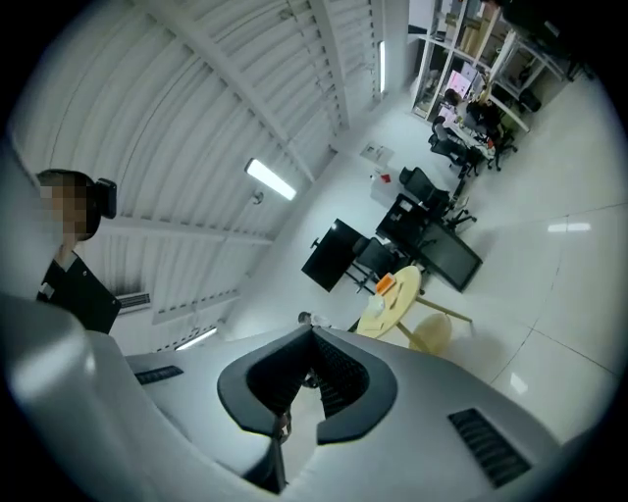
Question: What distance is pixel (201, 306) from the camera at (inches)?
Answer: ~142.6 inches

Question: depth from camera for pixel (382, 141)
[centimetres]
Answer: ~375.4 centimetres

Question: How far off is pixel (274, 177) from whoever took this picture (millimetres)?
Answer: ~2654 millimetres

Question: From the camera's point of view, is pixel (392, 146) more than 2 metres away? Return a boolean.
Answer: True

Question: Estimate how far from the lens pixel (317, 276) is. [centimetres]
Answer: ~391.2 centimetres

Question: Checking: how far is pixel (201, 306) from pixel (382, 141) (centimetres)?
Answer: ~753.8 centimetres

